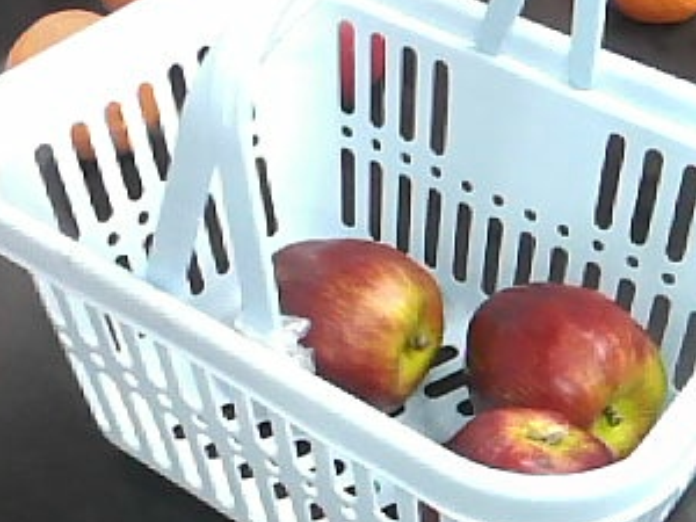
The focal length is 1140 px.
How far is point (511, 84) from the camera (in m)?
0.450
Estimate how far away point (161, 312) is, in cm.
32.9
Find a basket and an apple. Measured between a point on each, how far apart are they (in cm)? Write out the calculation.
Basket: pixel (295, 89), depth ≈ 50.6 cm
Apple: pixel (370, 302), depth ≈ 44.6 cm
Difference across the image ≈ 10.4 cm
Depth difference = 50.6 − 44.6 = 6.0 cm
Distance = √(difference across the image² + depth difference²) = √(10.4² + 6.0²) = 12.0 cm
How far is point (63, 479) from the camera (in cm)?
46.8
